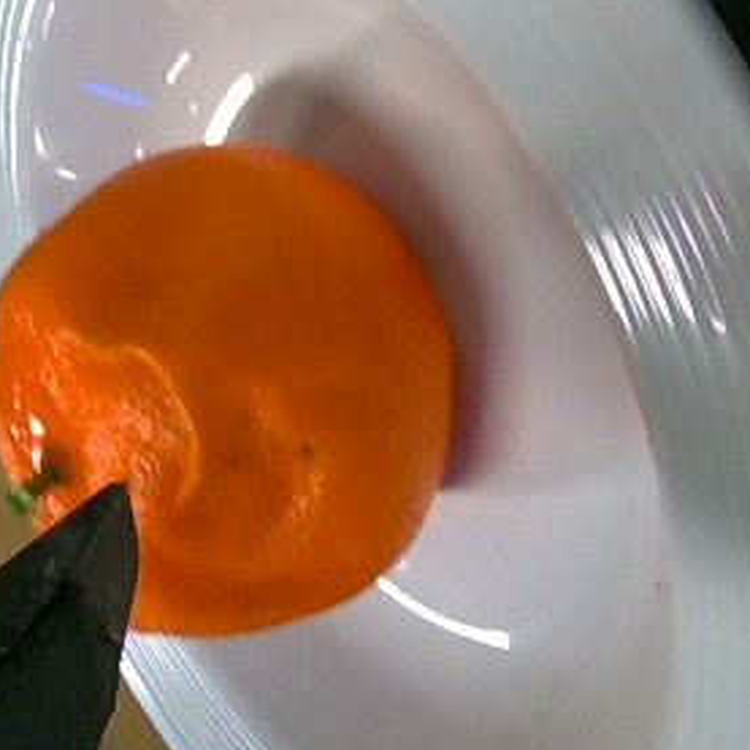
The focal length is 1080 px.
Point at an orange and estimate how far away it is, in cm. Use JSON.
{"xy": [223, 337], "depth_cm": 13.6}
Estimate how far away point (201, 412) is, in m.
0.13
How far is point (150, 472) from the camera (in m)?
0.14
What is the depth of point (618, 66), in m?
0.10
